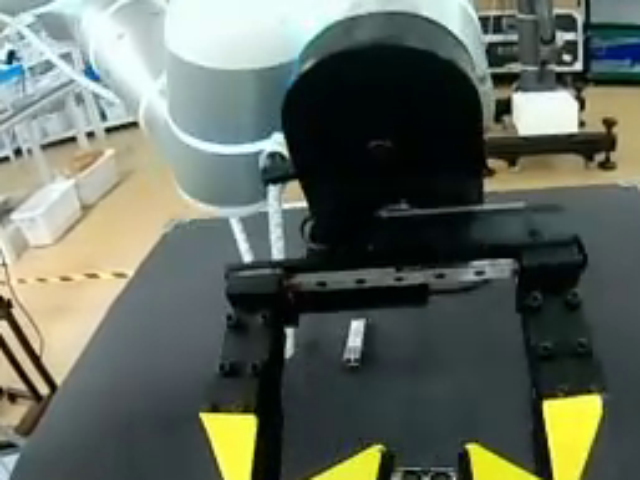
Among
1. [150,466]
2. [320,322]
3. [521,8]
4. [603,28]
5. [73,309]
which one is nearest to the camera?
[150,466]

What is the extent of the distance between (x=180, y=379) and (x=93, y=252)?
7.911 feet

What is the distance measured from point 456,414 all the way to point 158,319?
13.91 inches

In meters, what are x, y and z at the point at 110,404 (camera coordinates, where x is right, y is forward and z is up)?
(-0.213, 0.473, -0.155)

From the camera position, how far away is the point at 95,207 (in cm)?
318.2

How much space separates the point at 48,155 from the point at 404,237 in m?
5.11

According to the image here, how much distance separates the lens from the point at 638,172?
2.09 metres

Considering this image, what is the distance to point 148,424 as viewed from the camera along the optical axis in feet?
1.45

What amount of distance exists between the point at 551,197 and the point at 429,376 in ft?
1.07

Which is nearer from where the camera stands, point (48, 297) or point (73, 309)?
point (73, 309)

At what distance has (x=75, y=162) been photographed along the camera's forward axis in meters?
3.44

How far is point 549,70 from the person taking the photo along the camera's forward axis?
216.6 cm

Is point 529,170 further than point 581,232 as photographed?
Yes

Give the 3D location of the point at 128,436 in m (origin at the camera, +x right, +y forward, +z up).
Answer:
(-0.182, 0.433, -0.171)

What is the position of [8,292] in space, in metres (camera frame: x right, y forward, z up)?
(-1.734, 2.515, -0.255)

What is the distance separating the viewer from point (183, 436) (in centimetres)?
42.2

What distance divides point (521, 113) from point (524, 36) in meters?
0.36

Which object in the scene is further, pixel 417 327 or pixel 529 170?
pixel 529 170

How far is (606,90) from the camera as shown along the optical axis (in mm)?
3105

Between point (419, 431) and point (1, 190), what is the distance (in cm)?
467.5

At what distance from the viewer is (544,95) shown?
7.082ft

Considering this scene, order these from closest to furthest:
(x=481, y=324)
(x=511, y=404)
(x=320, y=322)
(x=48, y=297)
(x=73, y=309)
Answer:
(x=511, y=404) < (x=481, y=324) < (x=320, y=322) < (x=73, y=309) < (x=48, y=297)

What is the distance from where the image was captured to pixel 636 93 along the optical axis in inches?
117.80
